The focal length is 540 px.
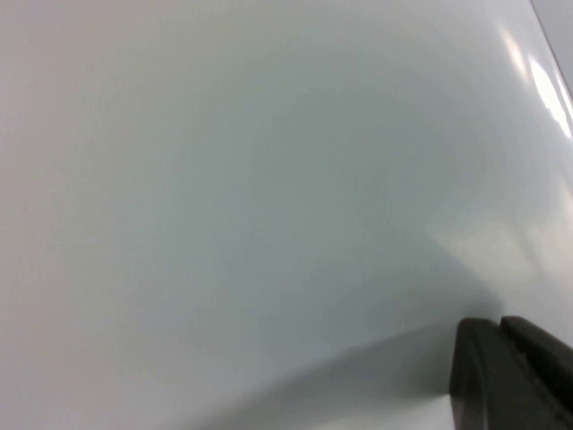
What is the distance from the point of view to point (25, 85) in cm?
9.4

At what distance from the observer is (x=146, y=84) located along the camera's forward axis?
0.099 meters

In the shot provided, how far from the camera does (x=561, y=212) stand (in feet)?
0.416

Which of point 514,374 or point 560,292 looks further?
point 560,292

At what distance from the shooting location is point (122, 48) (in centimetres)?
9.7

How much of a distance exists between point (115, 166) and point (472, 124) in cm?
7.5

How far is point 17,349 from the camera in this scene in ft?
0.313

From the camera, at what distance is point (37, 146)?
0.095 m

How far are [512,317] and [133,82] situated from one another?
0.286 feet

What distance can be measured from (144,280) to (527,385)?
67mm

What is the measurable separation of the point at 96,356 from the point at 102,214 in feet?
0.086

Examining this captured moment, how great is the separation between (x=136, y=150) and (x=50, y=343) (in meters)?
0.038

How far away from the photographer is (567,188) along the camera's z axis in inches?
5.00

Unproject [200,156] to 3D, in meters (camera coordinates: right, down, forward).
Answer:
(-0.016, -0.013, 0.103)

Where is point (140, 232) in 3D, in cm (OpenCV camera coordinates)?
(-2.7, 0.2, 10.1)

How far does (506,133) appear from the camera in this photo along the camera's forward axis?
0.122m

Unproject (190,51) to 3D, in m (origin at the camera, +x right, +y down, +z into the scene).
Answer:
(-0.017, -0.032, 0.100)

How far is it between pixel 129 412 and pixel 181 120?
0.056m

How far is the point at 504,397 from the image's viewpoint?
79 millimetres
